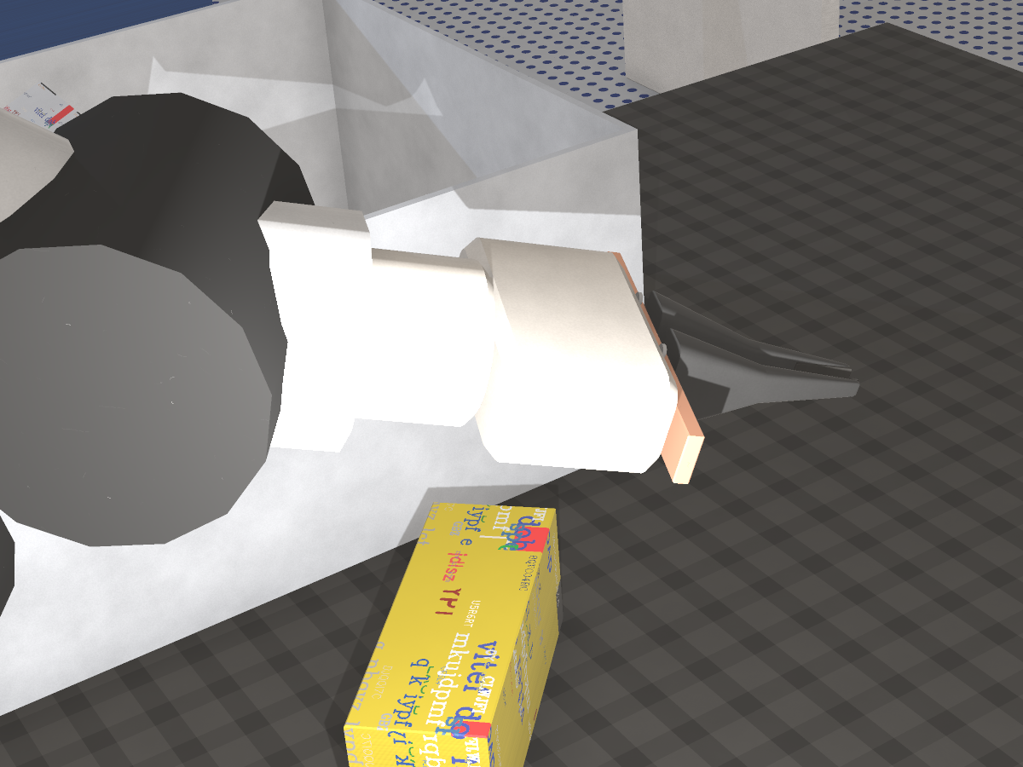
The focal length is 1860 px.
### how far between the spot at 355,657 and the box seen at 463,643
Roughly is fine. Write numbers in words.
One hundred thirty-eight millimetres.

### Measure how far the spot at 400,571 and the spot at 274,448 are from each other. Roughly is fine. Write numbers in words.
One hundred seventeen millimetres.

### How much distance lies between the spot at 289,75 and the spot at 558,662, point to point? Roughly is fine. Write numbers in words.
Five hundred eighty-five millimetres.

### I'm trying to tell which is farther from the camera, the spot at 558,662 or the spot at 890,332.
The spot at 890,332.

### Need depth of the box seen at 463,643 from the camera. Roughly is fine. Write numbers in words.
Nine hundred thirty millimetres.

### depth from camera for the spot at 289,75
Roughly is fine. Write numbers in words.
One thousand four hundred twenty-two millimetres.

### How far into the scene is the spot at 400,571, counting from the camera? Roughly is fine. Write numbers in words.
One thousand one hundred eighteen millimetres.

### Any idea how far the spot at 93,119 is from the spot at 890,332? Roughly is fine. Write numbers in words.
Eight hundred twelve millimetres.

